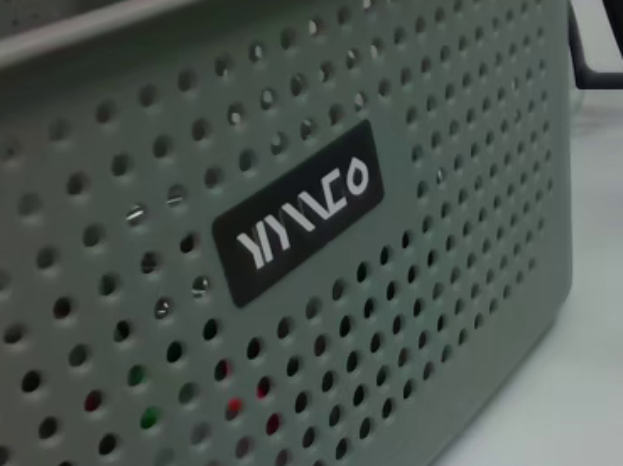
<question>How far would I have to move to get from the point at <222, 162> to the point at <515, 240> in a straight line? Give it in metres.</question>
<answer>approximately 0.139 m</answer>
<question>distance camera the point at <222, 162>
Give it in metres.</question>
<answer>approximately 0.217 m</answer>
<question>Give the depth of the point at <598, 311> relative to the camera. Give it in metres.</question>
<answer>approximately 0.380 m</answer>
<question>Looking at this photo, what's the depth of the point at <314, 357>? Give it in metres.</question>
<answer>approximately 0.247 m</answer>
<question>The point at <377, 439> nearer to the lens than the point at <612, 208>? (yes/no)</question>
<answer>yes</answer>
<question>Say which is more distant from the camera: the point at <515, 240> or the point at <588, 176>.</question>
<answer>the point at <588, 176></answer>
